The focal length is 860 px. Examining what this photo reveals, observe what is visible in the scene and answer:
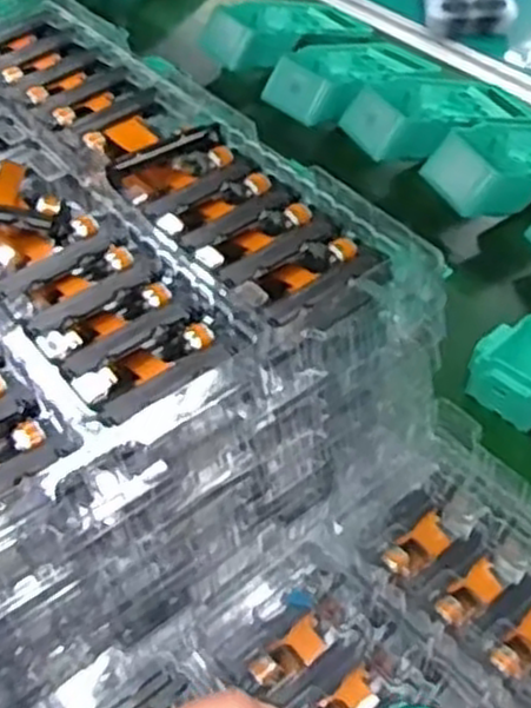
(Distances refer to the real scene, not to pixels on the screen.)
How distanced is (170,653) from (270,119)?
2.134 feet

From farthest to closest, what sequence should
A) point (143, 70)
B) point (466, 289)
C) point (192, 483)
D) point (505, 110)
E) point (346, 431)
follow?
point (505, 110) → point (466, 289) → point (143, 70) → point (346, 431) → point (192, 483)

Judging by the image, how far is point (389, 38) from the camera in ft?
3.266

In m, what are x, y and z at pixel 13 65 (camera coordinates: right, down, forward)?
(-0.159, -0.182, 0.552)

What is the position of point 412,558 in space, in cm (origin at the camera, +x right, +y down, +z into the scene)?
(7.2, 10.0, 41.9)

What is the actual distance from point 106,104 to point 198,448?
0.810 ft

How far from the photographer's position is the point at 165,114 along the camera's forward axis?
0.508 meters

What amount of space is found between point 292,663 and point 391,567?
66 millimetres

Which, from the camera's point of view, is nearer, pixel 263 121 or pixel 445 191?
pixel 445 191

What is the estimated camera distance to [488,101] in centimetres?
87.8

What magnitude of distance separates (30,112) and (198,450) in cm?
25.1

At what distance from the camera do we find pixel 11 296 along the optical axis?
1.331 feet

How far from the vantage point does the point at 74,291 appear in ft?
1.334

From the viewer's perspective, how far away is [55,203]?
17.66 inches

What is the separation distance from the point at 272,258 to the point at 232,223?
0.116 ft

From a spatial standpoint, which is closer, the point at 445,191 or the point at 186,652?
the point at 186,652

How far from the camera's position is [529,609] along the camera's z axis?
399 mm

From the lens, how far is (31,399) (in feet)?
1.179

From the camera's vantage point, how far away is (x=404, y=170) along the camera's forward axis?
0.821 metres

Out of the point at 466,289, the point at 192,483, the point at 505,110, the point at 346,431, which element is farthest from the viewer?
the point at 505,110

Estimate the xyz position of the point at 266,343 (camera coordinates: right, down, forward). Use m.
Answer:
(0.001, -0.004, 0.374)

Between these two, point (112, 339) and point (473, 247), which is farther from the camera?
point (473, 247)

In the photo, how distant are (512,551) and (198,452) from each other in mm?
163
